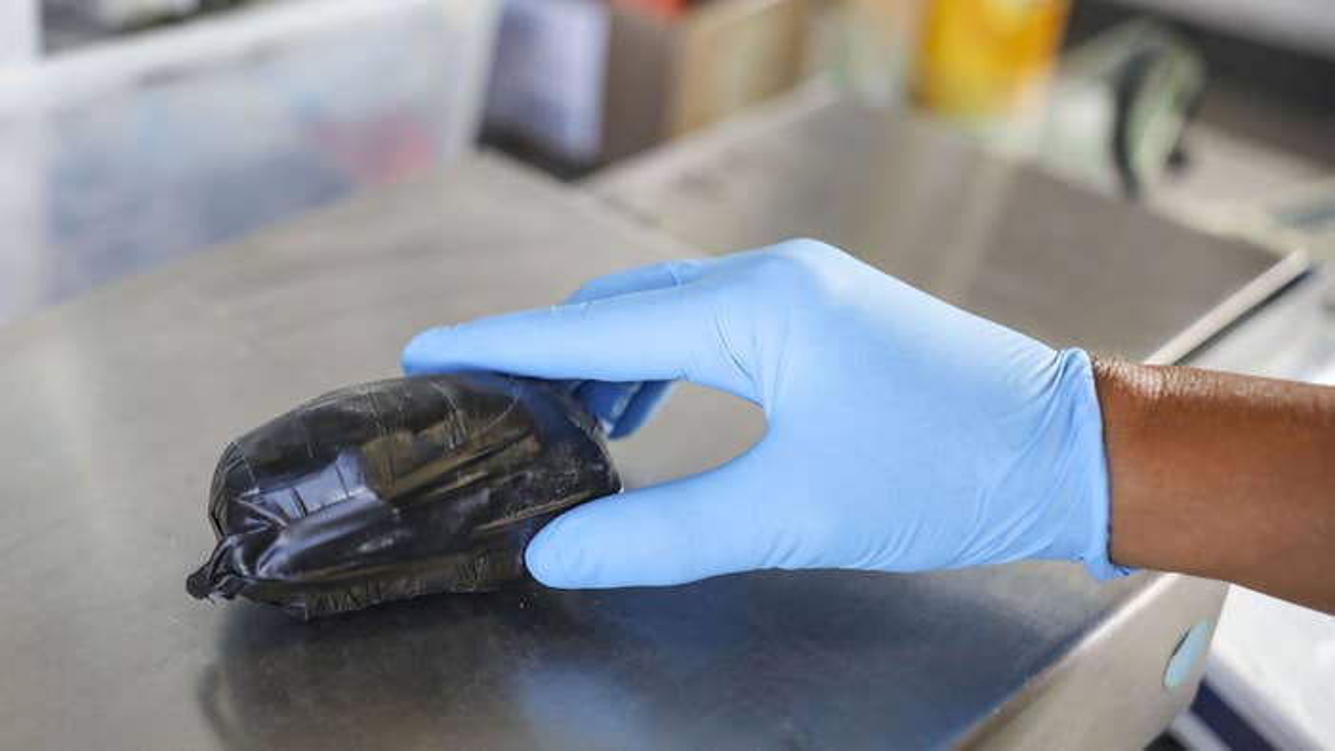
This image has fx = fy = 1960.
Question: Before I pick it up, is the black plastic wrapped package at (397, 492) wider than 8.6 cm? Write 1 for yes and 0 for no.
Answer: 0

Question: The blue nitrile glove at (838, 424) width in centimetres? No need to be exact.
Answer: 9

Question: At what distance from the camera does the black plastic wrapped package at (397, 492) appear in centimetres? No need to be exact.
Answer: 51

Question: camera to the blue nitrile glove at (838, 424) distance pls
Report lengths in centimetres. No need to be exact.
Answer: 54

